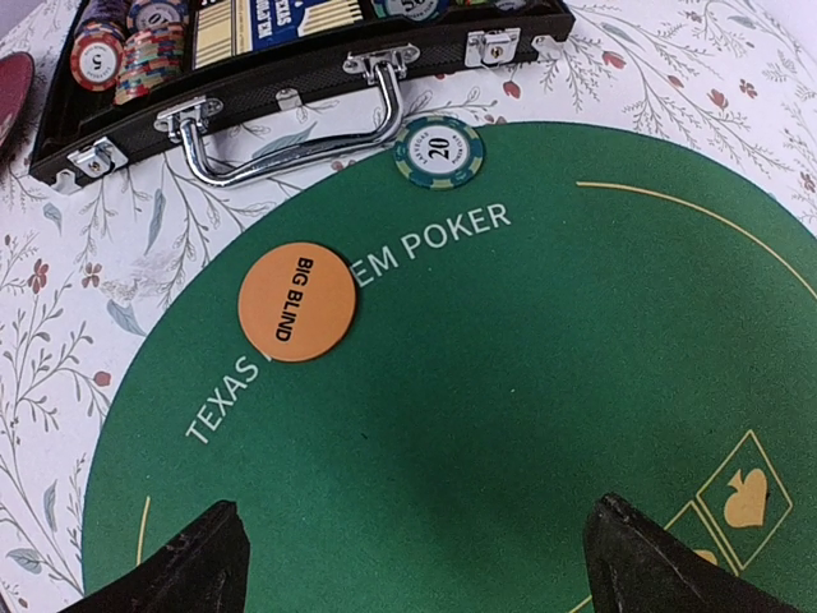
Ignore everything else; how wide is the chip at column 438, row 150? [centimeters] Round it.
4 centimetres
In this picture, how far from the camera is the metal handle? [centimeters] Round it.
18 centimetres
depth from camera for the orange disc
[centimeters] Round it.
17 centimetres
